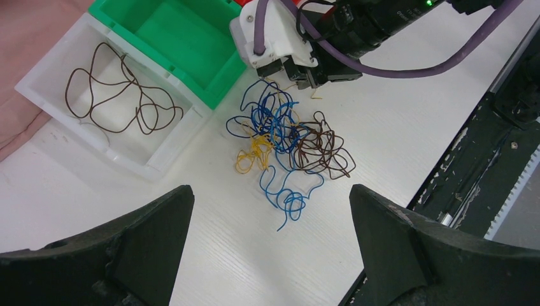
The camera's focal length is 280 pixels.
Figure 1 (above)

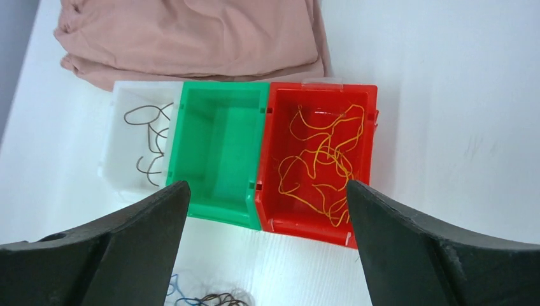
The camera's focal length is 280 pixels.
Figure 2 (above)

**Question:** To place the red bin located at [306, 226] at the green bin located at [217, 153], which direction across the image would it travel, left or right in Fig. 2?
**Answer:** Left

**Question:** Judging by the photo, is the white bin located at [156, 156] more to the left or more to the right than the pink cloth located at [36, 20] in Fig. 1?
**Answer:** Right

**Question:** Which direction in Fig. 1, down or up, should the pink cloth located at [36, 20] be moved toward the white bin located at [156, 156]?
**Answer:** Down

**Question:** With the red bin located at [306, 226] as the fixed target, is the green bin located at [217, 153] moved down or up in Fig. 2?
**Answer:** Down

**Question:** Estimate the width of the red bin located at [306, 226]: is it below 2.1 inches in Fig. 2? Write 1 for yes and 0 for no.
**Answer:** 0

